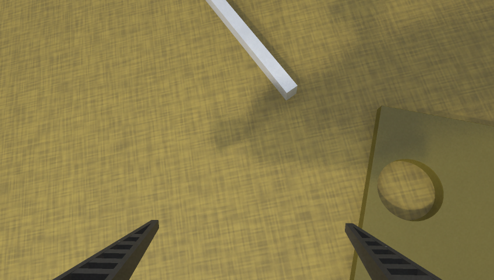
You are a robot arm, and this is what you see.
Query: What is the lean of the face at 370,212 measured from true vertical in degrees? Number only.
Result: 90
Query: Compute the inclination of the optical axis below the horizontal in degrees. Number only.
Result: 74
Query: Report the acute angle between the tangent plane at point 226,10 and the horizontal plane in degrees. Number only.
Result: 0
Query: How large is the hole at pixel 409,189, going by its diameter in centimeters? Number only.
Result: 4.5
